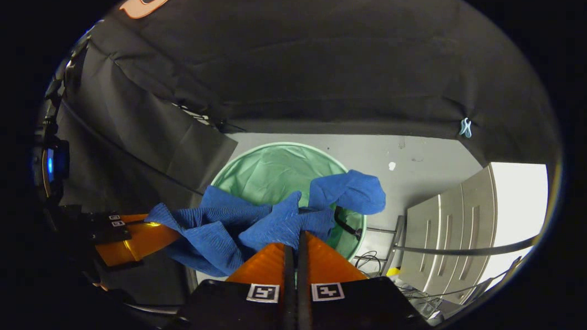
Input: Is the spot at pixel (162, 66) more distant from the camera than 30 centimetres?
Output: Yes
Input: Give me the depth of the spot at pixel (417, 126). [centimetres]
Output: Somewhere near 76.4 centimetres.
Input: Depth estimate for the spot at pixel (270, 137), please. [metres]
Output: Roughly 1.087 metres from the viewpoint.
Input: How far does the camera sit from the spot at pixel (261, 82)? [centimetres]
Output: The depth is 69.0 centimetres.
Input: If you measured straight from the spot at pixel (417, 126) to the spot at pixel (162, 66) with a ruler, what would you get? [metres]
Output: Roughly 1.371 metres.
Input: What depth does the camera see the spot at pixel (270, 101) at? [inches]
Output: Somewhere near 31.8 inches.
